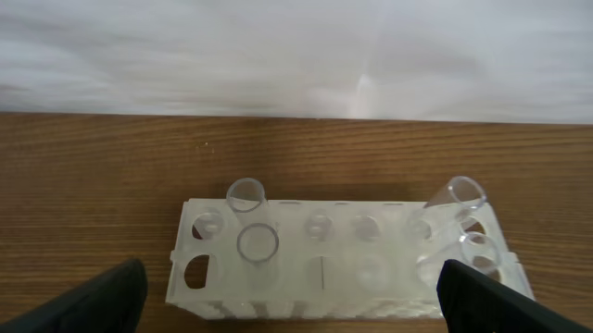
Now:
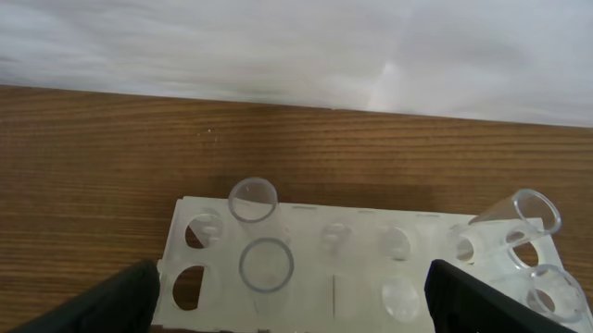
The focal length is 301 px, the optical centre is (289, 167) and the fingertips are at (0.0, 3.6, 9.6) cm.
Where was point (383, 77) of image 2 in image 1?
[359, 88]
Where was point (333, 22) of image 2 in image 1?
[311, 44]
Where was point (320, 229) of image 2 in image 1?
[304, 221]
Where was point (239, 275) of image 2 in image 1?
[237, 253]
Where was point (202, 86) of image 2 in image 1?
[198, 104]
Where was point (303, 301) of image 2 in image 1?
[291, 276]
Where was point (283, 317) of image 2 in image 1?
[275, 289]
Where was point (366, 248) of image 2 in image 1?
[343, 233]
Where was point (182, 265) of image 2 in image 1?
[191, 255]
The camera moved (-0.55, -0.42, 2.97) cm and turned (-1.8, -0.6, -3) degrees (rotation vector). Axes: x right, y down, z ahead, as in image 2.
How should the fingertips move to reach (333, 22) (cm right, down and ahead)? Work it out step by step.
Same point in image 1: (311, 44)
Lens distortion: small
Corrected for the turn = (311, 44) rotated by (1.8, 0.6, 3) degrees = (321, 34)
Shift in x = 321 - 333 = -12 px
Pixels from centre = 321 - 289 = 32 px
Depth = (focal length × move right - pixels from centre × move ahead) / shift = (301 × (-0.55) - 32 × 2.97) / (-12) = (-165.55 - 95.04) / (-12) = -260.59 / (-12) = 21.7 cm
Right of the camera = (x - centre x) × depth / focal length = (333 - 289) × 21.7 / 301 = 3.2 cm
Down from the camera = (y - centre y) × depth / focal length = (22 - 167) × 21.7 / 301 = -10.5 cm
Offset = (right, down, depth) - fingertips = (3.2, -10.5, 21.7) - (0.0, 3.6, 9.6) = (3.2, -14.1, 12.1) cm
Is that point where the fingertips would close? no
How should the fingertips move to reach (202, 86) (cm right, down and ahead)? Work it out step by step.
Same point in image 1: (198, 104)
Lens distortion: small
Corrected for the turn = (198, 104) rotated by (1.8, 0.6, 3) degrees = (204, 90)
Shift in y = 90 - 86 = 4 px, too small to triangulate
Estimated depth ≈ 28.1 cm
Right of the camera = (x - centre x) × depth / focal length = (202 - 289) × 28.1 / 301 = -8.1 cm
Down from the camera = (y - centre y) × depth / focal length = (86 - 167) × 28.1 / 301 = -7.6 cm
Offset = (right, down, depth) - fingertips = (-8.1, -7.6, 28.1) - (0.0, 3.6, 9.6) = (-8.1, -11.2, 18.5) cm
Is that point where the fingertips would close? no
